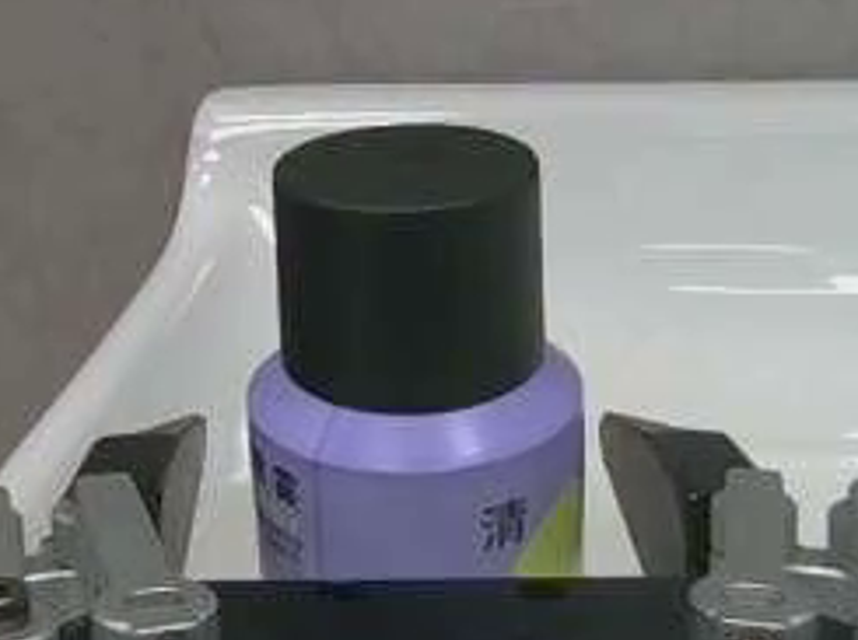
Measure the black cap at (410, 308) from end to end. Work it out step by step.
Actual size ≈ 3.7 cm
Endpoints: (403, 128), (415, 411)
Size in the image = √((415 - 403)² + (411 - 128)²) = 283 px
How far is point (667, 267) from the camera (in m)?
0.347
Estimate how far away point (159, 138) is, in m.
0.419
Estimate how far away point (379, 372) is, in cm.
16.5
